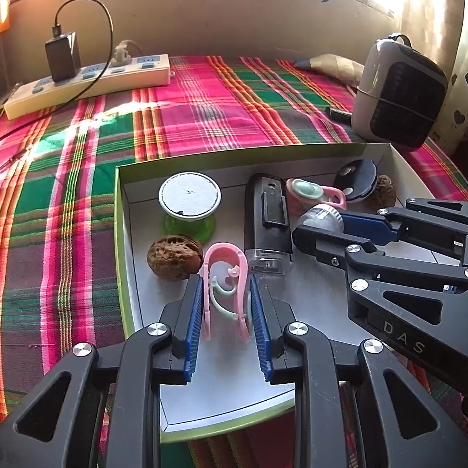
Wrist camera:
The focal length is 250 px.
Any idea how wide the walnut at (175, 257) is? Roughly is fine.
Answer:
3 cm
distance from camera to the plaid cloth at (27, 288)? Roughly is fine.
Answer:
12 cm
